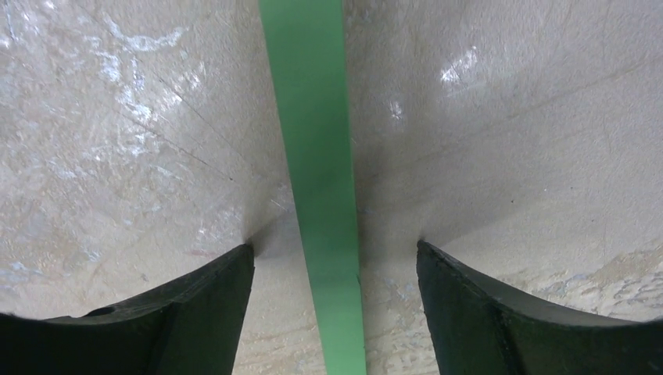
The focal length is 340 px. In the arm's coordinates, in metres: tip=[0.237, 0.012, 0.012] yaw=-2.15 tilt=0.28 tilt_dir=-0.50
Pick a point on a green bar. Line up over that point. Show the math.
Green bar: pixel (302, 23)
Spot straight below the gripper: (333, 252)
Offset right in the image ≈ -0.008 m
Offset up in the image ≈ 0.090 m
Image right, in the arm's axes = (cos(yaw), sin(yaw)) = (cos(-2.15), sin(-2.15)) = (-0.547, -0.837)
Image up, in the arm's axes = (-sin(yaw), cos(yaw)) = (0.837, -0.547)
Move = offset right · image right + offset up · image up = -0.008 · (-0.547, -0.837) + 0.090 · (0.837, -0.547) = (0.080, -0.043) m
Target = tip + move = (0.237, 0.012) + (0.080, -0.043) = (0.317, -0.031) m
Length of the move = √(0.080² + (-0.043)²) = 0.091 m
Lined up already (within 0.02 m)? 0.091 ≥ 0.02, so no
